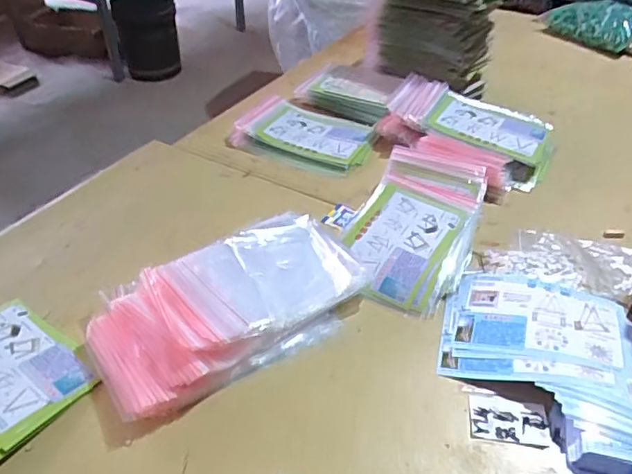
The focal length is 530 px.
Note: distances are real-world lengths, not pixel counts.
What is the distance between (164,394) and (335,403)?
0.191 metres

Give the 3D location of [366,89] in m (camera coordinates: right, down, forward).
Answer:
(0.107, -0.308, 1.118)

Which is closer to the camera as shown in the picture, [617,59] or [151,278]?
[151,278]

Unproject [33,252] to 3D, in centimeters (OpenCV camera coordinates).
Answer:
(-44.5, 2.5, 84.3)

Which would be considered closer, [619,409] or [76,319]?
[619,409]

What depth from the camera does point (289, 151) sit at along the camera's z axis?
1.015 metres

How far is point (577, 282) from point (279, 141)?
0.586 meters

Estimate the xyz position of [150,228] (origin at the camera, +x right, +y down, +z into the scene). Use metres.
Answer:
(-0.276, -0.014, 0.891)

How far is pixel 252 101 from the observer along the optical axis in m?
1.162

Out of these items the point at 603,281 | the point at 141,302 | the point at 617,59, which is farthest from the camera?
the point at 617,59

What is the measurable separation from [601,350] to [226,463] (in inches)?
17.59

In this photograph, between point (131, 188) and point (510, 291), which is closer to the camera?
point (510, 291)

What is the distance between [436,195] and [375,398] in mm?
360

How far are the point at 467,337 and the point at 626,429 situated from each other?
0.636 ft

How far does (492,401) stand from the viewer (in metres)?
0.614

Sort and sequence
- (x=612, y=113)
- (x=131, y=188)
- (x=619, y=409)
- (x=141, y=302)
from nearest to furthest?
(x=619, y=409)
(x=141, y=302)
(x=131, y=188)
(x=612, y=113)

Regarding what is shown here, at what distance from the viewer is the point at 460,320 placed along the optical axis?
27.48 inches

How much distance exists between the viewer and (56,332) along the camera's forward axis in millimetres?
692

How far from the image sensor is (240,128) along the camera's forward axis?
104.5 centimetres

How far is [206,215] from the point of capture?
92.4cm

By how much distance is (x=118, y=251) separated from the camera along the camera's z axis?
849 millimetres

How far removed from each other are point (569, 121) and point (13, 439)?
106.5 cm

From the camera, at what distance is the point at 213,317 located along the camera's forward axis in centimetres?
63.9
